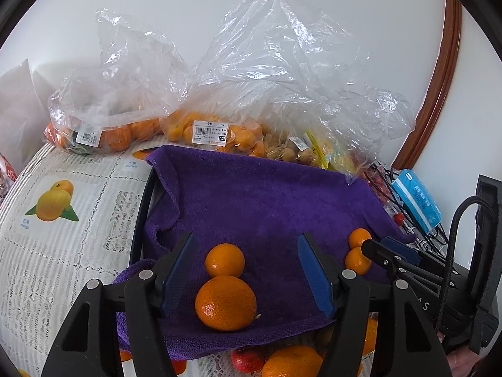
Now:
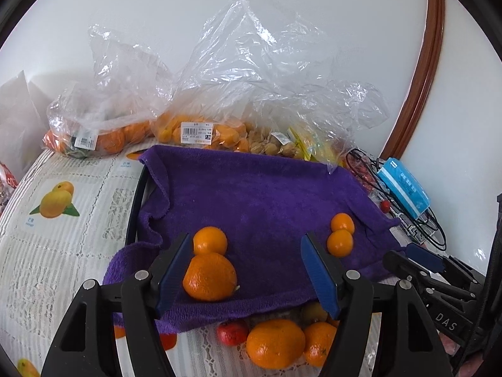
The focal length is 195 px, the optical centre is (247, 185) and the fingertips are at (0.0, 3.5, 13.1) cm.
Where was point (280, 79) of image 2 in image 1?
[314, 81]
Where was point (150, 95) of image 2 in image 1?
[161, 89]
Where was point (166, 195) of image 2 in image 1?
[175, 202]
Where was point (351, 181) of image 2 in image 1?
[369, 193]
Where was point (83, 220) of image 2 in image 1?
[82, 225]
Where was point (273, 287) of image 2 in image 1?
[294, 311]
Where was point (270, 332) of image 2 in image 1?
[291, 362]
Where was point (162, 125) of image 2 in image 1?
[173, 122]
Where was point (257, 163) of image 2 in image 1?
[275, 170]
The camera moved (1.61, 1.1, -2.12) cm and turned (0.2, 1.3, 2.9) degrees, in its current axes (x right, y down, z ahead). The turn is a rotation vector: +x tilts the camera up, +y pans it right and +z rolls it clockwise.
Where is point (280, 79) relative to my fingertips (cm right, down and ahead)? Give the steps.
In image 1: (314, 81)
Lens distortion: too large to triangulate
Depth by eye ≈ 15.7 cm
Right of the camera ≈ 3.1 cm
Down from the camera ≈ -9.6 cm
Offset = (right, down, depth) - fingertips = (3.1, -9.6, 15.7) - (0.0, 3.5, 13.1) = (3.1, -13.1, 2.6) cm
Is that point where the fingertips would close? no
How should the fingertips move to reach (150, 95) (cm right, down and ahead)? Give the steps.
In image 1: (161, 89)
Lens distortion: too large to triangulate
Depth by eye ≈ 18.9 cm
Right of the camera ≈ -11.3 cm
Down from the camera ≈ -10.3 cm
Offset = (right, down, depth) - fingertips = (-11.3, -10.3, 18.9) - (0.0, 3.5, 13.1) = (-11.3, -13.8, 5.8) cm
Is that point where the fingertips would close? no
